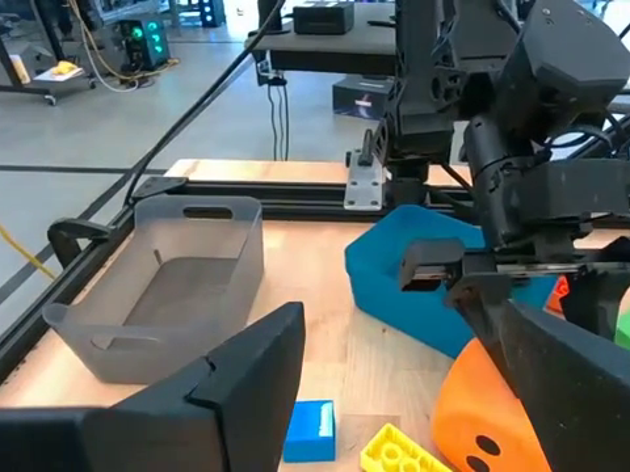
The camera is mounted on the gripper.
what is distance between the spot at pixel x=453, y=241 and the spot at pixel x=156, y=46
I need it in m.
about 4.887 meters

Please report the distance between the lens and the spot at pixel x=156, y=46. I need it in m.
about 4.440 meters

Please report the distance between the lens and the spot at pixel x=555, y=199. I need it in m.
about 0.211 meters

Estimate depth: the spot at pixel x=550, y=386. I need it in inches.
about 3.1 inches

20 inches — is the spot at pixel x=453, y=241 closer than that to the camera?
yes

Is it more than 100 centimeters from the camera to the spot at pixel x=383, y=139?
no

